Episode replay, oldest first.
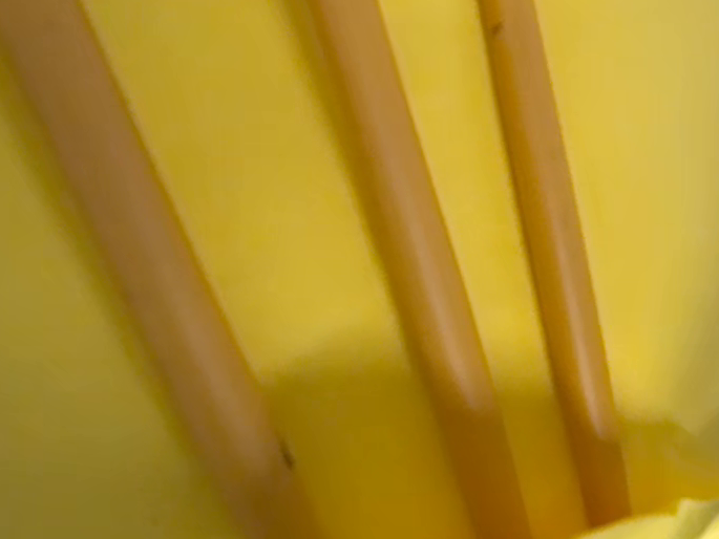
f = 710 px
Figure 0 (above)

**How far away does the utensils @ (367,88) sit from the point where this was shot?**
Depth: 87 mm.

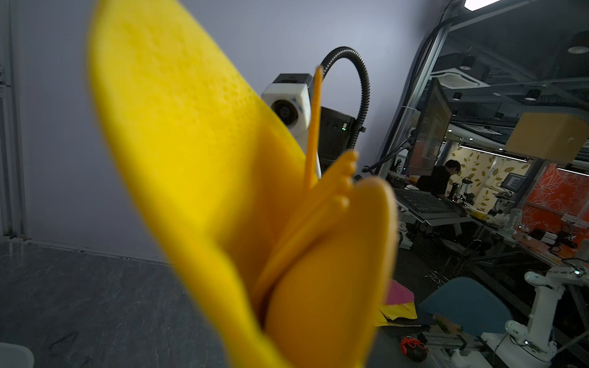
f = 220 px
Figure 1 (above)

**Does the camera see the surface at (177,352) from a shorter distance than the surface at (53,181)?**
yes

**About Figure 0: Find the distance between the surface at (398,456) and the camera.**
About 100 mm.

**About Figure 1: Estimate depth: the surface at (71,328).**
Approximately 445 mm.

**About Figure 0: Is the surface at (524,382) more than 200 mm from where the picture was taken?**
no

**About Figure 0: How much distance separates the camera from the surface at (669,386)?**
The depth is 120 mm.

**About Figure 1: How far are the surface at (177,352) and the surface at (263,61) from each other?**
Around 681 mm.

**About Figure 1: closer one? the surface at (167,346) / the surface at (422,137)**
The surface at (167,346) is in front.

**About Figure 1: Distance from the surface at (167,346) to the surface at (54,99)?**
About 624 mm, straight-line.

